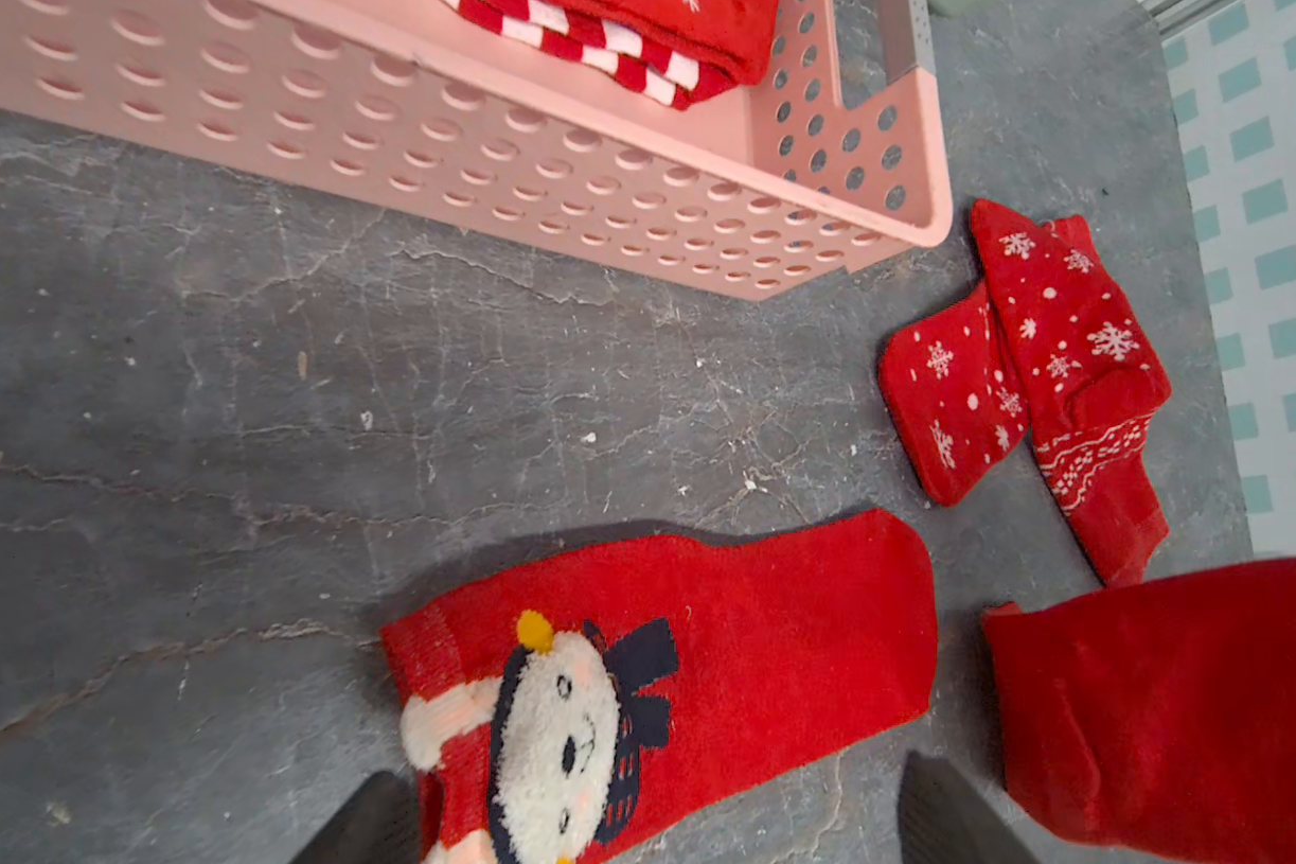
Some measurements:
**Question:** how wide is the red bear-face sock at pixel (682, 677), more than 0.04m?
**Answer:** yes

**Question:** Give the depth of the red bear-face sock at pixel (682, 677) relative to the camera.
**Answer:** around 0.232m

